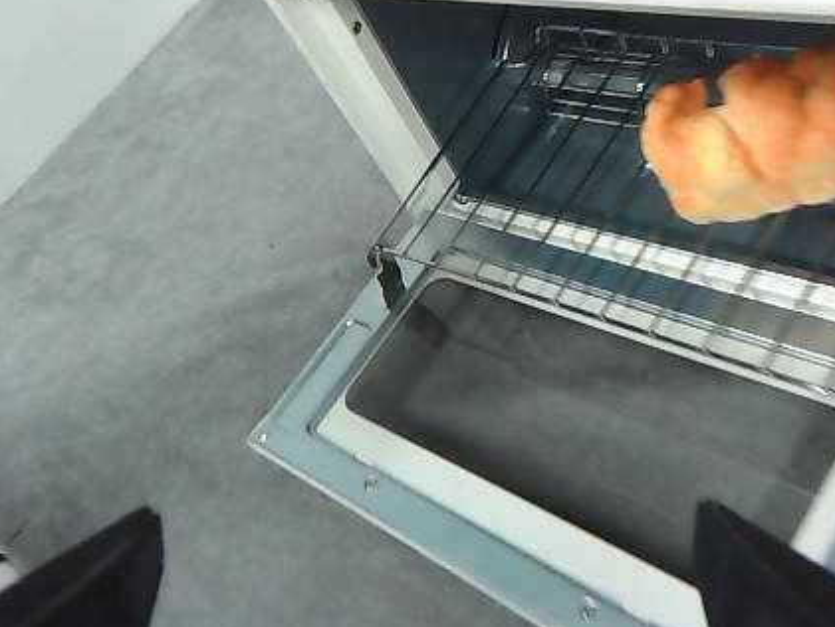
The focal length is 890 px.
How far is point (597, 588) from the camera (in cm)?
34.4
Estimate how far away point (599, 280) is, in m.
0.435
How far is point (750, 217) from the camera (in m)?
0.349
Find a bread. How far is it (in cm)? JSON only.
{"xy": [832, 122], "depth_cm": 31.6}
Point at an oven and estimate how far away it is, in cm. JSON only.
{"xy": [566, 362], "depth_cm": 45.3}
